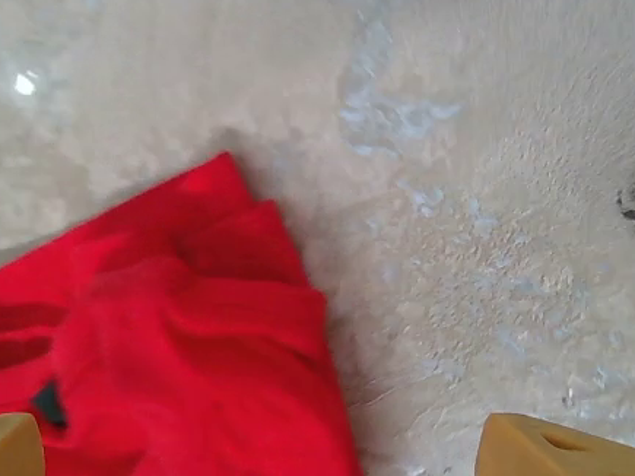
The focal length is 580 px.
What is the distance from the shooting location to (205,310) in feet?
0.488

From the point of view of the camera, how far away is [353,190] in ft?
0.527

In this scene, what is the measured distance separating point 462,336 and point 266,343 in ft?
0.165

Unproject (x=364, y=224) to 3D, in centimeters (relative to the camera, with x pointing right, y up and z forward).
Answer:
(1.2, 0.4, 16.0)

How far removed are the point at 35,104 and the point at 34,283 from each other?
7.4cm

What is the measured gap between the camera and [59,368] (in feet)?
0.642

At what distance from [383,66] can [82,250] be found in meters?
0.117

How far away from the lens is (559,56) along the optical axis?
0.435 ft

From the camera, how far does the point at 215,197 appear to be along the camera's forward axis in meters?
0.175

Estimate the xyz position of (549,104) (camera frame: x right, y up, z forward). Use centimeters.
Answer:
(5.2, 3.0, 13.5)

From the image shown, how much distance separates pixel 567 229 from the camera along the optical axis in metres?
0.136

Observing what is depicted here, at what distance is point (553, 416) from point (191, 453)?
0.099 metres

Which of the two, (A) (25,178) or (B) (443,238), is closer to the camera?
(B) (443,238)

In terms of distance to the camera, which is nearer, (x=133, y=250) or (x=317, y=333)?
(x=317, y=333)

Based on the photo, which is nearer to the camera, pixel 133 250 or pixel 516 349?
pixel 516 349

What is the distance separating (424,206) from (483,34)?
0.142ft

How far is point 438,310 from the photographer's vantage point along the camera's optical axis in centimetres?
15.3

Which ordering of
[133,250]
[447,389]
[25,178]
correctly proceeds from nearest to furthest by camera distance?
[447,389], [133,250], [25,178]

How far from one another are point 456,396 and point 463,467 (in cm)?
1.9

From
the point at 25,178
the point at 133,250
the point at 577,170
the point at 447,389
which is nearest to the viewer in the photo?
the point at 577,170

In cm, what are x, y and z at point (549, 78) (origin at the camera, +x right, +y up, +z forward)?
(5.2, 3.6, 13.4)

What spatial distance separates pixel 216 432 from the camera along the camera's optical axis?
0.163m

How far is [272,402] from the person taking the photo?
155 millimetres
